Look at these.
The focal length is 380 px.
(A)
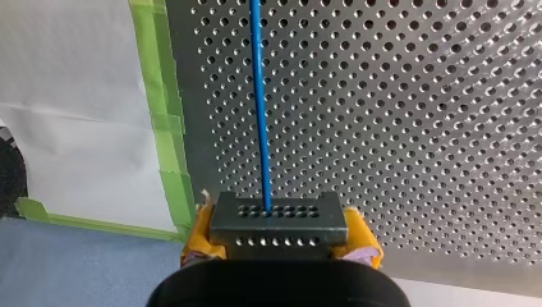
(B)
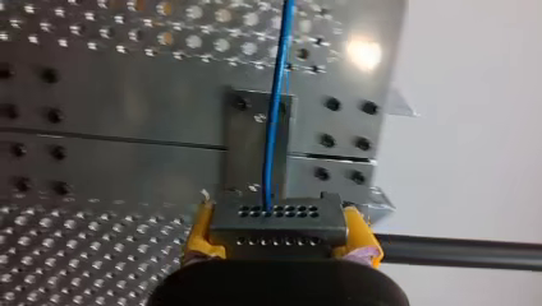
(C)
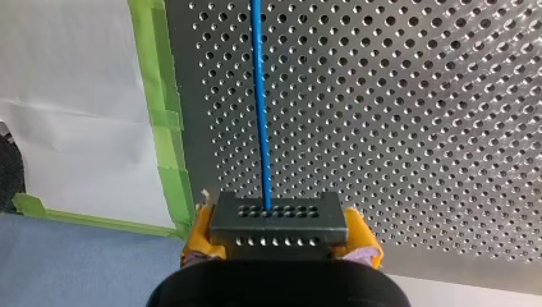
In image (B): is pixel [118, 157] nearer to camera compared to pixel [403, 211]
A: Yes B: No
A
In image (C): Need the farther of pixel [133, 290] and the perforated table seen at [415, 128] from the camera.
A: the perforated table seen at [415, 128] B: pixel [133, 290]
B
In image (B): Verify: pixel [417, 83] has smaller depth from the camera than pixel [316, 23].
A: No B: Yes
A
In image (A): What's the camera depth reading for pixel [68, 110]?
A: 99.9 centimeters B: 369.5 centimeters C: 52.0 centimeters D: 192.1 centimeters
C
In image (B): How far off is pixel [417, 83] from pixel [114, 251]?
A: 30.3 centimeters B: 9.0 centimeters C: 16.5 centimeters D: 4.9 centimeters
A
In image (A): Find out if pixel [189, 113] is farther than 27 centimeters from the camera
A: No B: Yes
B
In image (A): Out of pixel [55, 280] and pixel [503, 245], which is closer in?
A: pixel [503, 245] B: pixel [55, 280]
A
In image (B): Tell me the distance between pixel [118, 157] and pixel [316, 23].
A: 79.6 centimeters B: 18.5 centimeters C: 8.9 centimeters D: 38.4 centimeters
B
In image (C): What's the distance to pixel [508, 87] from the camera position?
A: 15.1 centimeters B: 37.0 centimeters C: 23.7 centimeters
B
